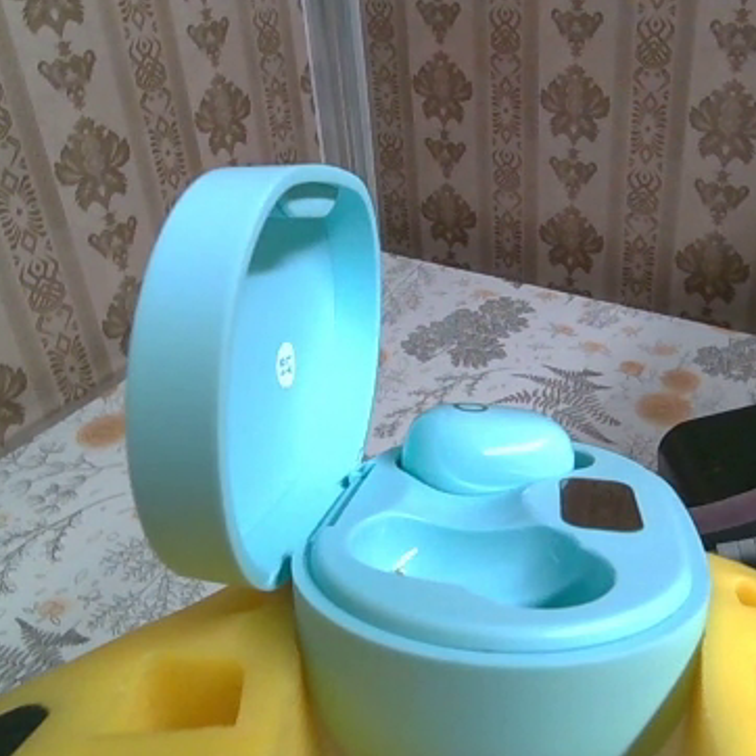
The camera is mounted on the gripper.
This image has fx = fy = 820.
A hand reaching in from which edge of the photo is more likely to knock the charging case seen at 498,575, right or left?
right
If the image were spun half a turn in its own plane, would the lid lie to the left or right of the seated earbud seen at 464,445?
right
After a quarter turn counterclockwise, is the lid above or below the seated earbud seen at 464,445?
below
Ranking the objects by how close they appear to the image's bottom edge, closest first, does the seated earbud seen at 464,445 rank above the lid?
yes
